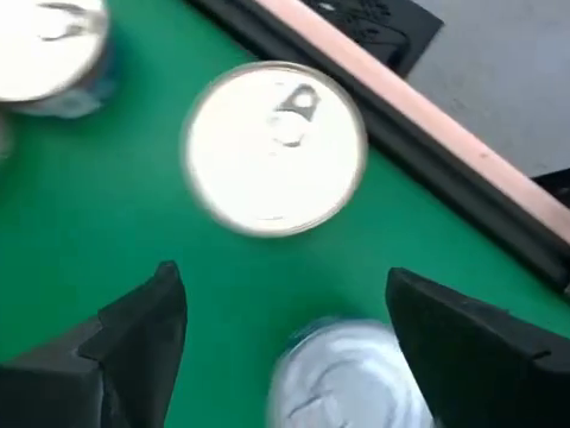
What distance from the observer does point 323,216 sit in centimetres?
18.7

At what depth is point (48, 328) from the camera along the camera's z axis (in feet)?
0.71

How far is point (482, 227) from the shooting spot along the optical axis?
0.23m

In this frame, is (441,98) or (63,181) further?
(441,98)

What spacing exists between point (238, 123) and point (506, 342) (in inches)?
6.00

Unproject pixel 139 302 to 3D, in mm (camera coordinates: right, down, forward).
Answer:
(-31, 19, 79)

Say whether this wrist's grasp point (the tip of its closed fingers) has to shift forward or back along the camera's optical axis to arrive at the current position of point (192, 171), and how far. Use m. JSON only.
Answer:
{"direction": "forward", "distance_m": 0.077}

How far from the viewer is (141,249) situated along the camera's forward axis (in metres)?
0.23

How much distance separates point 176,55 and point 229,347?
7.07 inches

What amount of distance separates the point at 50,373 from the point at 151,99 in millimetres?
215

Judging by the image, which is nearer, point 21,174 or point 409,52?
point 21,174

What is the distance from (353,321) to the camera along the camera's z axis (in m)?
0.20

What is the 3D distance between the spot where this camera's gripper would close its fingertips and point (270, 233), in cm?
7.7

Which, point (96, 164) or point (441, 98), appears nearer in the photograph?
point (96, 164)

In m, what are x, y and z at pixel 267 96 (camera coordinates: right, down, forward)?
(-0.009, -0.058, 0.192)

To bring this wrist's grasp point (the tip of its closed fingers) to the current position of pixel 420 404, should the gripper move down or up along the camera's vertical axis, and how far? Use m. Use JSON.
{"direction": "down", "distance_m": 0.074}

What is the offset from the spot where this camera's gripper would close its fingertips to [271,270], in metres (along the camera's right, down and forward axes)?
(-0.010, 0.014, 0.118)

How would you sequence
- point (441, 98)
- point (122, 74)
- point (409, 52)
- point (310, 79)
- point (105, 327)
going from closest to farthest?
point (105, 327) < point (310, 79) < point (122, 74) < point (409, 52) < point (441, 98)

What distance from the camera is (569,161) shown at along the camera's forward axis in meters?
1.14

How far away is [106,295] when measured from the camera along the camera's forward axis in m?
0.22

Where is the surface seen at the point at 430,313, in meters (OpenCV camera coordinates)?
(0.031, 0.021, 0.086)

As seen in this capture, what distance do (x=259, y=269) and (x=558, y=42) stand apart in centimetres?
133.2

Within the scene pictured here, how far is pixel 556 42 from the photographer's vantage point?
116.5cm

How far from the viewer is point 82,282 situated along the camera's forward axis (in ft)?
0.72

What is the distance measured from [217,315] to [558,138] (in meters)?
1.25

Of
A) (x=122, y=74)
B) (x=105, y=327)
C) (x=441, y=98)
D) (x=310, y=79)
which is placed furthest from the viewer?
(x=441, y=98)

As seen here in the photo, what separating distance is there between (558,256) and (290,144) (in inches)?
6.45
